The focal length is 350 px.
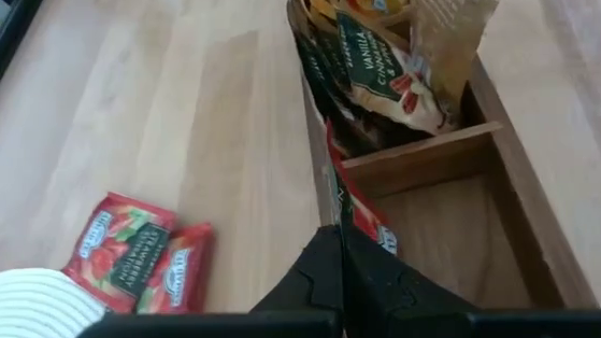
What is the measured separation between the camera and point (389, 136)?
0.475 ft

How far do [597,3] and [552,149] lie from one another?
0.310ft

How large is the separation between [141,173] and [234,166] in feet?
0.26

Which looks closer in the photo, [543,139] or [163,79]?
[543,139]

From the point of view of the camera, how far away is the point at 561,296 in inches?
4.02

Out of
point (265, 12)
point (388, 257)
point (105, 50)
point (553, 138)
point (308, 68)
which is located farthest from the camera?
point (105, 50)

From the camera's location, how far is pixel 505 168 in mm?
126

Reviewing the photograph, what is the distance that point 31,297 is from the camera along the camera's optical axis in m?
0.24

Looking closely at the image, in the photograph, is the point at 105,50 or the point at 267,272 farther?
the point at 105,50

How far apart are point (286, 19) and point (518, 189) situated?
8.61 inches

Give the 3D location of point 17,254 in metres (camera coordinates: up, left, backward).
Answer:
(-0.066, 0.220, -0.267)

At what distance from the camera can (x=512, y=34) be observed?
0.654ft

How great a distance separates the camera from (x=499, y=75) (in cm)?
19.1

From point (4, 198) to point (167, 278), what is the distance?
0.22 meters

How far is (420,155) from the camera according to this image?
0.466ft

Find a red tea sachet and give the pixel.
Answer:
(355, 205)

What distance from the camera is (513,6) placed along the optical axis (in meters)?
0.21

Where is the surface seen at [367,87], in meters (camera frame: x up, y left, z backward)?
(0.030, -0.025, -0.130)
